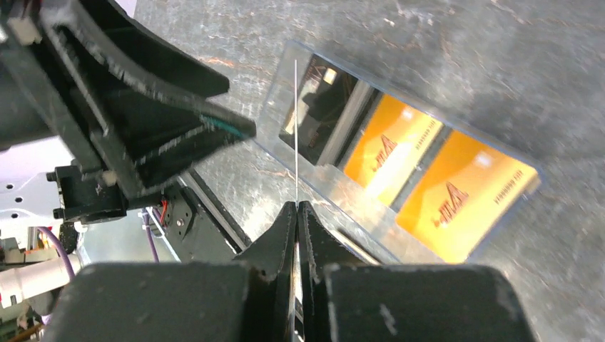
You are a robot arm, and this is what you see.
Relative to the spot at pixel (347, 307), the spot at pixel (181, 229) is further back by 45cm.
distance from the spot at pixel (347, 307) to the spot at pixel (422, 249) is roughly 25cm
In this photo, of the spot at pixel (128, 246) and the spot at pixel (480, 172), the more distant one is the spot at pixel (128, 246).
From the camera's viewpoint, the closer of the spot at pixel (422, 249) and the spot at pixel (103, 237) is the spot at pixel (422, 249).
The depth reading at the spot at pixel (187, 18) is 44cm.
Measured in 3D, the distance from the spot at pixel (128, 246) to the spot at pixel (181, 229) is 23cm.
